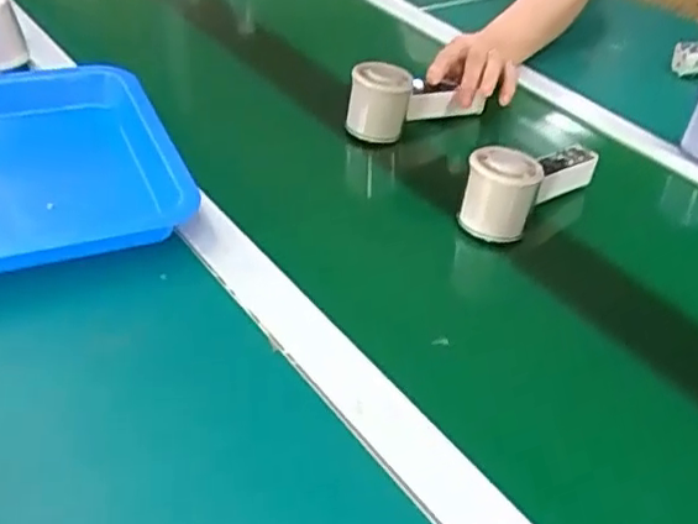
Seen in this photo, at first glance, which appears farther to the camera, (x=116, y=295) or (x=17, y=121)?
(x=17, y=121)

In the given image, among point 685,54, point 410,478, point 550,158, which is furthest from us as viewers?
point 685,54

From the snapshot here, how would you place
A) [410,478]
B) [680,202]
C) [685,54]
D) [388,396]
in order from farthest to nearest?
[685,54], [680,202], [388,396], [410,478]

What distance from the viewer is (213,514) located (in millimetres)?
391

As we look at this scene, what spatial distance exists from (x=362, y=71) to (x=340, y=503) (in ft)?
1.414

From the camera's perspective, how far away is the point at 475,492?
40.7 centimetres

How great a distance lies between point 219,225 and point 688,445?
37.4 centimetres

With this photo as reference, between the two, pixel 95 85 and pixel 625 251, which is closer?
pixel 95 85

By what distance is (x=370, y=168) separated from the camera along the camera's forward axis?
75.6cm

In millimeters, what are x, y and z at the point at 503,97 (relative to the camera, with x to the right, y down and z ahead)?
(154, -164, 759)

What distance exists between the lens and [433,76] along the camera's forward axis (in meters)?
0.757

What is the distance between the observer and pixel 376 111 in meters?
0.734

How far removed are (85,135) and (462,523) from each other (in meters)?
0.515

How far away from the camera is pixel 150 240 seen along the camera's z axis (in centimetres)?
55.0

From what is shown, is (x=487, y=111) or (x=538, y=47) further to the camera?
(x=538, y=47)

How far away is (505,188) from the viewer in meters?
0.591

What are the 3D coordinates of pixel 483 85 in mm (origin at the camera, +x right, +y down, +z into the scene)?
(132, -173, 748)

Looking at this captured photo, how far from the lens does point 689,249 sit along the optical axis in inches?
29.60

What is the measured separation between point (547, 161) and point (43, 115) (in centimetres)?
45.5

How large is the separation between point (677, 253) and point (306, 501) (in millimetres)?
525

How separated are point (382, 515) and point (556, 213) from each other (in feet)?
1.185

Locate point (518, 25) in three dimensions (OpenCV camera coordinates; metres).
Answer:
(0.203, -0.283, 0.913)

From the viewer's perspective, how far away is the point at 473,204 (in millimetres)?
597
